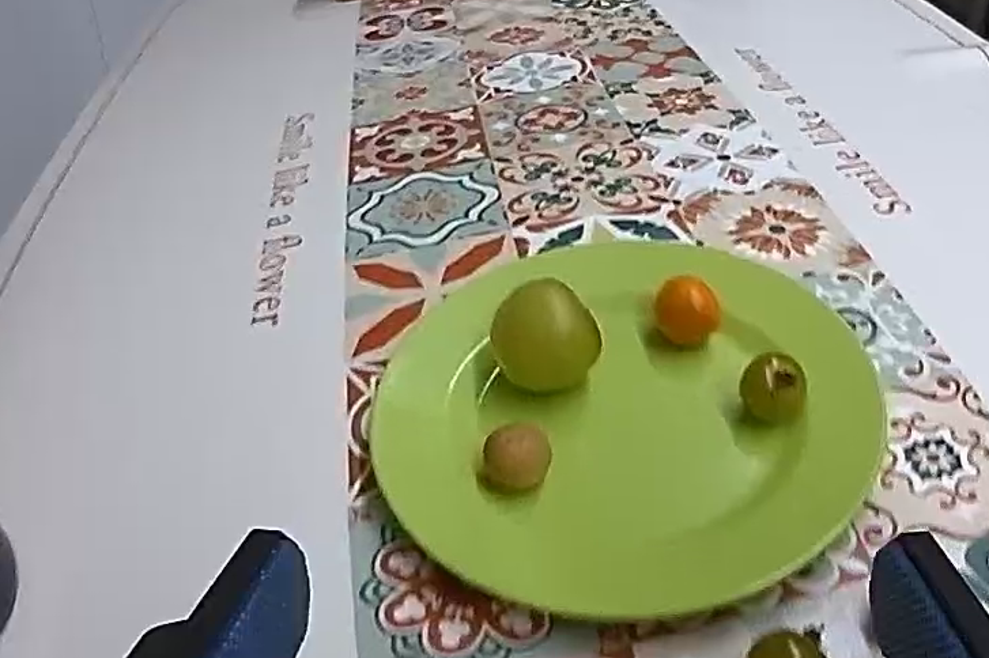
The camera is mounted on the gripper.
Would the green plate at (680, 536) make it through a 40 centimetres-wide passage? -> yes
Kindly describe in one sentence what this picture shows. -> The picture shows a green plate holding four rounded, fruit-like items, two green, one orange and one brown, on a surface with a colourful tile pattern, with two dark blue gripper fingers at the lower edge.
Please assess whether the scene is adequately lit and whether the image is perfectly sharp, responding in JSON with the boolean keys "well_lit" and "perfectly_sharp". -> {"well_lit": true, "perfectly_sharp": false}
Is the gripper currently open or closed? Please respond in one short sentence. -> The gripper is open, with its two fingers spread apart.
